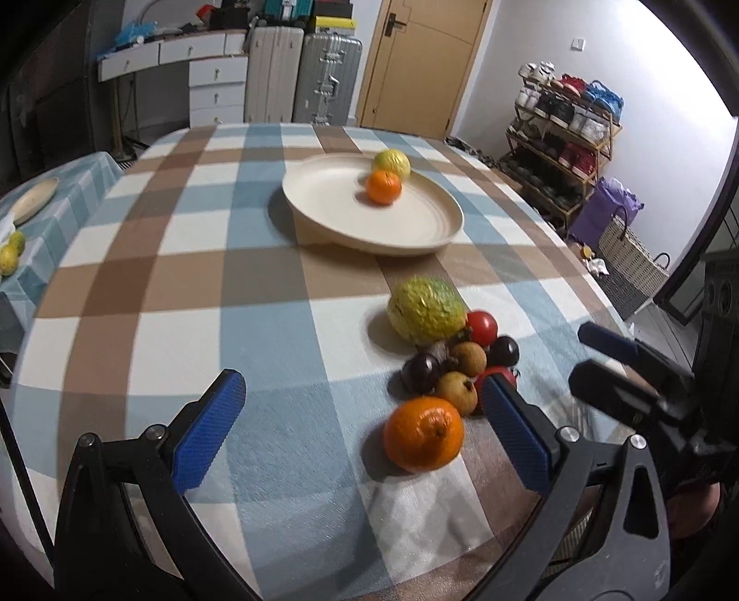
1. How far apart, point to point, are pixel (x=515, y=142) and pixel (x=513, y=88)? In millimetres, please. Roughly is fine. Tell me briefly.
Around 507 mm.
2. How far apart, point to point, are pixel (x=152, y=310) and pixel (x=259, y=462)? In millimetres, please. Roughly is fine. Tell me briefly.
Around 131 mm.
3. How far apart, point to point, are pixel (x=318, y=308) and pixel (x=546, y=256)? In millimetres, please. Roughly is fine. Tell me briefly.
Around 329 mm.
4. Depth comparison between pixel (x=318, y=308) and pixel (x=259, y=462): which is farther? Tell me briefly.
That's pixel (x=318, y=308).
